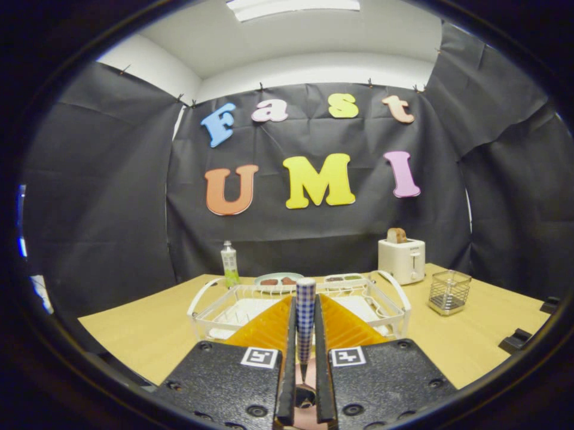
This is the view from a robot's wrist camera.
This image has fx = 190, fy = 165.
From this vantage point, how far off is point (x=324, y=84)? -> The depth is 1027 millimeters.
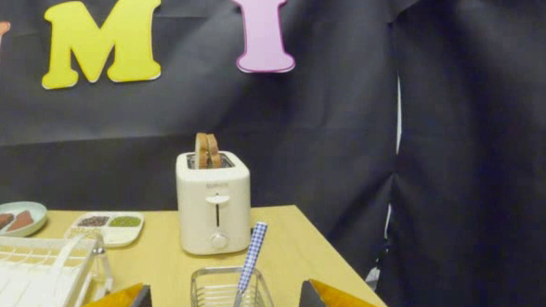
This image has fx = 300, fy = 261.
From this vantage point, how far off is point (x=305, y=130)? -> The depth is 868 millimeters.
